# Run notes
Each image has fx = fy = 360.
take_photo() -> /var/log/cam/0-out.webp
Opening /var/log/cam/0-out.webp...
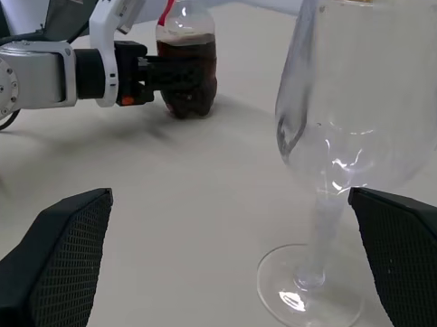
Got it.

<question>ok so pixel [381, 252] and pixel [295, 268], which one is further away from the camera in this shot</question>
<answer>pixel [295, 268]</answer>
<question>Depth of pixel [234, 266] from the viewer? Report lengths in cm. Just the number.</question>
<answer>24.7</answer>
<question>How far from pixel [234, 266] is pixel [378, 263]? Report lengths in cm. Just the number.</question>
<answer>16.5</answer>
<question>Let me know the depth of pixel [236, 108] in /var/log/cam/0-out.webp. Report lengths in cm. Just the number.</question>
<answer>42.9</answer>
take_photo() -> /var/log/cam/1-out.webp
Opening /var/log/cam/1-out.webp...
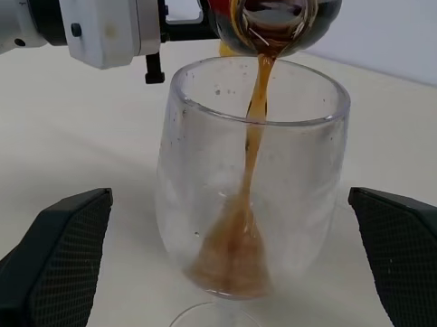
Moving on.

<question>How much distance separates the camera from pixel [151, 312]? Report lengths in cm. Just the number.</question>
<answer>24.2</answer>
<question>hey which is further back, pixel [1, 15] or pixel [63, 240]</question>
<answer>pixel [1, 15]</answer>
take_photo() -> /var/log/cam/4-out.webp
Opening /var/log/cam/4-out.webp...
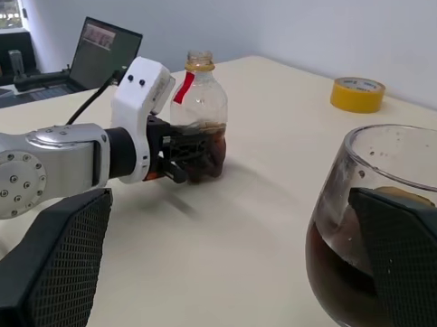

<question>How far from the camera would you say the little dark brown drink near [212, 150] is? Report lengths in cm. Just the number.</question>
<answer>41.0</answer>
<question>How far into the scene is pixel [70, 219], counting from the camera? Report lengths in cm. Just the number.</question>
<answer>7.3</answer>
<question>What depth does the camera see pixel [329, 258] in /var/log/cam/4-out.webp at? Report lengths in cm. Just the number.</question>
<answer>15.4</answer>
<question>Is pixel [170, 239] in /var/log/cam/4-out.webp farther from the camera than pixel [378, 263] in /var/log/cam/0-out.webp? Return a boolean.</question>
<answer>true</answer>
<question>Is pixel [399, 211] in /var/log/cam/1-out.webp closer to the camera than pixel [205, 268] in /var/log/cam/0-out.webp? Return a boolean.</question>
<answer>true</answer>
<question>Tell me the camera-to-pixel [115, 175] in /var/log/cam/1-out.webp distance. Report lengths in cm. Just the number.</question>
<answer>36.2</answer>
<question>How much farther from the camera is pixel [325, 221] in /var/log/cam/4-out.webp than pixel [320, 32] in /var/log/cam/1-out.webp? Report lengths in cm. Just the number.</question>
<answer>2.3</answer>
